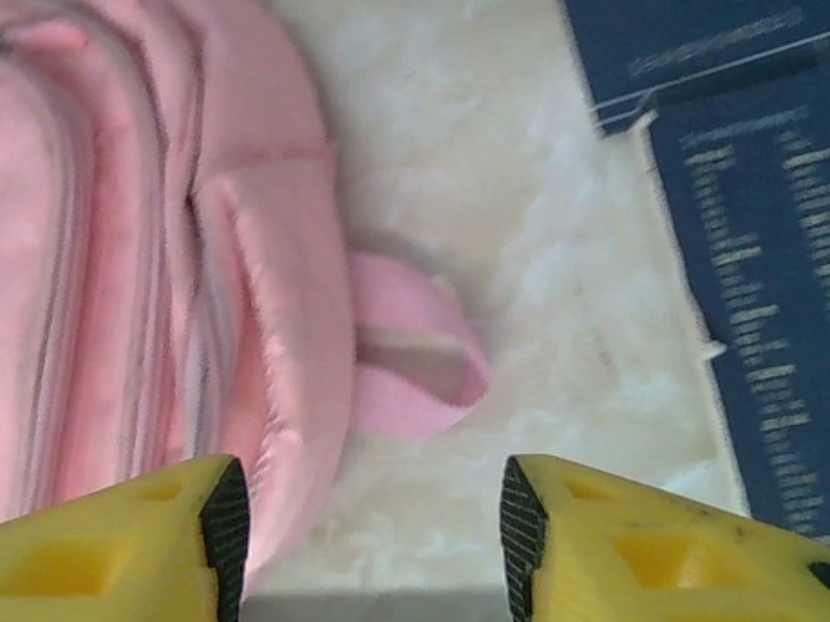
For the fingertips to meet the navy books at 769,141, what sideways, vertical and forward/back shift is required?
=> About 11.6 cm right, 0.4 cm up and 12.6 cm forward.
